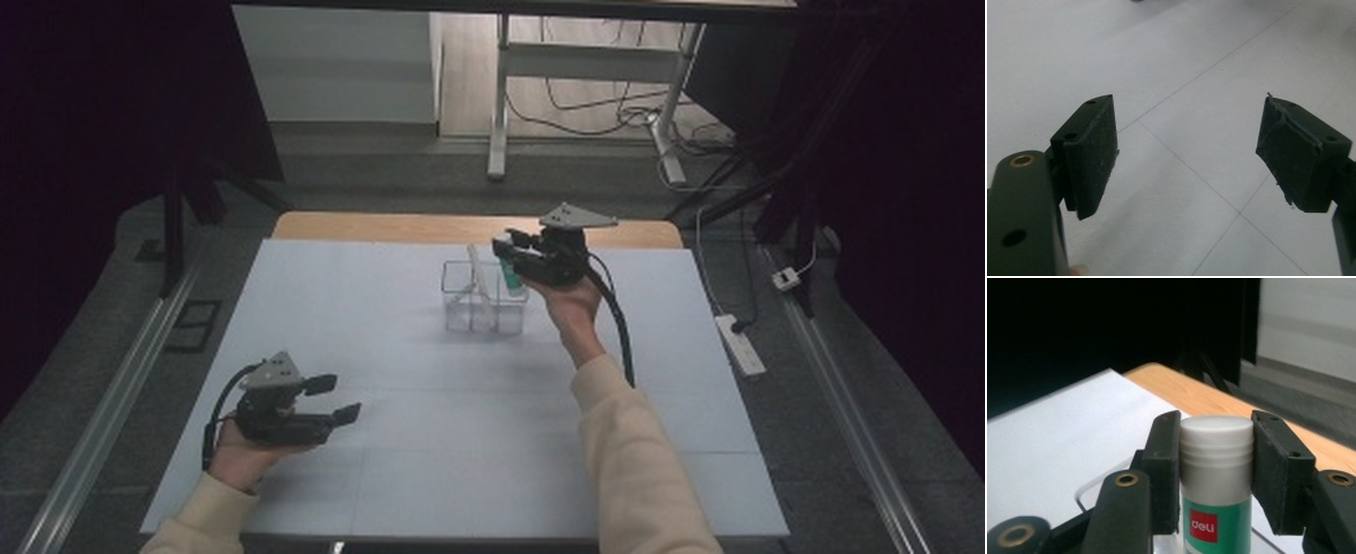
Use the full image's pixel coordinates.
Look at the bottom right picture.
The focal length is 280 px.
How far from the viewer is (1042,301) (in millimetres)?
1043

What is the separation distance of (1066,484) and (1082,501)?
0.036 metres

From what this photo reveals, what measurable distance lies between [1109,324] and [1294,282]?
94.1 cm

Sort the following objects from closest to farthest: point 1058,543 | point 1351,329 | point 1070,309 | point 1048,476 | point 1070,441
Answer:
1. point 1058,543
2. point 1048,476
3. point 1070,441
4. point 1070,309
5. point 1351,329

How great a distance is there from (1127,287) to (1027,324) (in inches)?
17.08

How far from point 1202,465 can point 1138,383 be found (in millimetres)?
454

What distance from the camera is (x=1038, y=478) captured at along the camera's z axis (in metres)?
0.340

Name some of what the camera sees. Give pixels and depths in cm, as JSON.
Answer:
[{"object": "glue stick", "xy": [1216, 491], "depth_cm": 8.9}]

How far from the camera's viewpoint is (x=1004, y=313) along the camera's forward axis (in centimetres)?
98.2

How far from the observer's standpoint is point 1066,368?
1189mm

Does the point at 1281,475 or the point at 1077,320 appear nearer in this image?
the point at 1281,475

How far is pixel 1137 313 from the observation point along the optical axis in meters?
1.295

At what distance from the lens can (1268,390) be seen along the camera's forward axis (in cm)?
156.0

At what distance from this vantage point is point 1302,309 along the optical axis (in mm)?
1421

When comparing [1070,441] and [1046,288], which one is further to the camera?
[1046,288]

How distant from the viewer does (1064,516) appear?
0.289 metres

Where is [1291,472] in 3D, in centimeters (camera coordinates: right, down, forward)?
(3.1, 1.5, 7.1)

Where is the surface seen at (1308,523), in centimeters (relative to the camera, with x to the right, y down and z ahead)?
(3.6, 2.8, 7.1)
